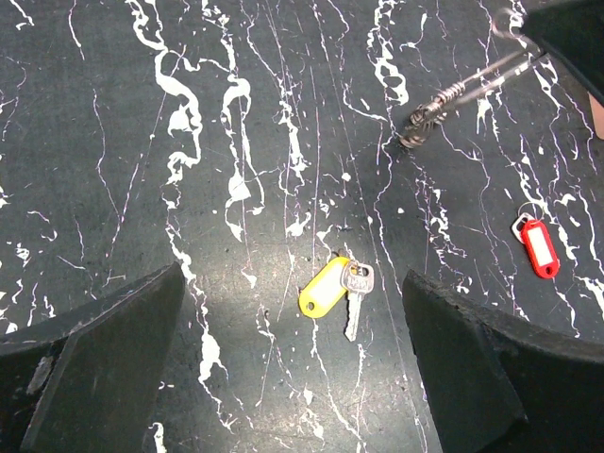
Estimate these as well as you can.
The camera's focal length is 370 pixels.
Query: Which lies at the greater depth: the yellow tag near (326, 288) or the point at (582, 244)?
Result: point at (582, 244)
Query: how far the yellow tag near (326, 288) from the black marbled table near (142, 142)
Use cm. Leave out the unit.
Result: 15.6
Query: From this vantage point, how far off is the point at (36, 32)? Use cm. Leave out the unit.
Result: 24.4
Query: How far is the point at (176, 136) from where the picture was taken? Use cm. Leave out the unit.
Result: 25.1
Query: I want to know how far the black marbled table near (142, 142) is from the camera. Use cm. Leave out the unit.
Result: 24.5
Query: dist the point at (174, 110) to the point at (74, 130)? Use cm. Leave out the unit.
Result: 6.4
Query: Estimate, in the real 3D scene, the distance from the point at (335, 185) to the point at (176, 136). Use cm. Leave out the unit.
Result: 11.6
